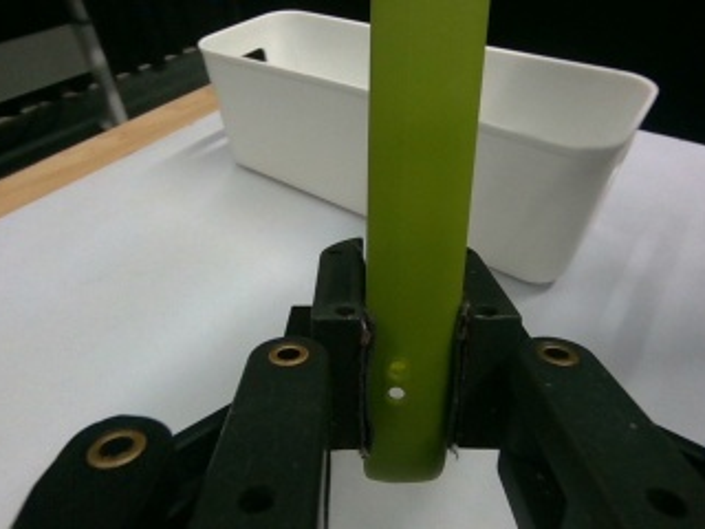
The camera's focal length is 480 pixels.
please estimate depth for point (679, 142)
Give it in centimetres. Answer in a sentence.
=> It's roughly 39.4 centimeters from the lens.
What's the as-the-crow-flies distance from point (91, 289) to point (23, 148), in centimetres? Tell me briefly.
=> About 183.6 centimeters apart.
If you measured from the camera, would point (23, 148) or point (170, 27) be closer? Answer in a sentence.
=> Point (23, 148) is nearer the lens.
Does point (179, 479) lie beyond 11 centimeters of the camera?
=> No
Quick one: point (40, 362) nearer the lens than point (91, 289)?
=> Yes
